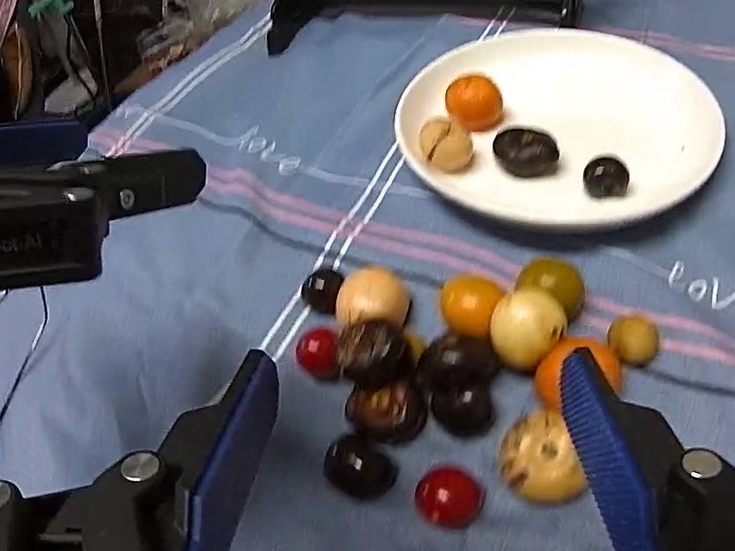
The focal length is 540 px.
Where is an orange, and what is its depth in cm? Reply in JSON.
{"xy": [475, 101], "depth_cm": 41.4}
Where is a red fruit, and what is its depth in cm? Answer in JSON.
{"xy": [446, 493], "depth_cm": 22.3}
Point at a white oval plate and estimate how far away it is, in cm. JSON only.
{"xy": [602, 93], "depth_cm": 44.5}
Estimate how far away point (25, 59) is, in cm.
152.3
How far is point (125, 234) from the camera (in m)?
0.413
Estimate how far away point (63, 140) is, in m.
0.194
